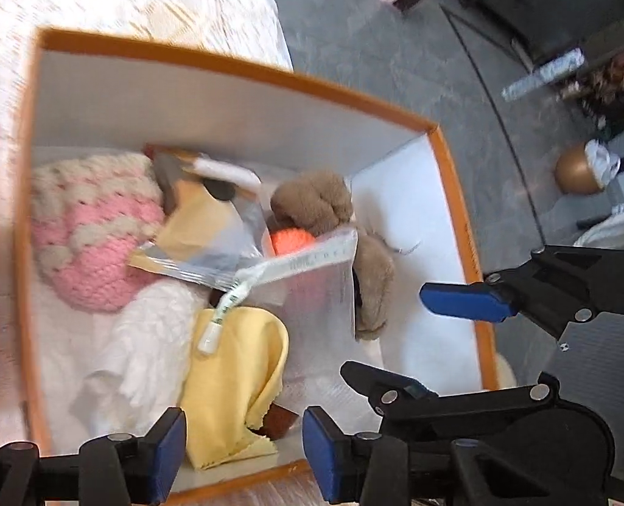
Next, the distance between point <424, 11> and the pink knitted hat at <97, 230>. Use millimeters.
2026 millimetres
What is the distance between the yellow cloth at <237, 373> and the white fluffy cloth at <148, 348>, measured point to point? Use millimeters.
52 millimetres
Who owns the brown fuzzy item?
Can't tell from the photo.
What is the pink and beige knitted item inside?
It is inside the white box with orange edges.
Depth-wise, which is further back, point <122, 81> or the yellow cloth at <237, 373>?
The yellow cloth at <237, 373>
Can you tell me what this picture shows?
Black robotic grippers with blue pads are over an open white box with orange edges that holds cloths, a knitted item, clear plastic bags and other small things.
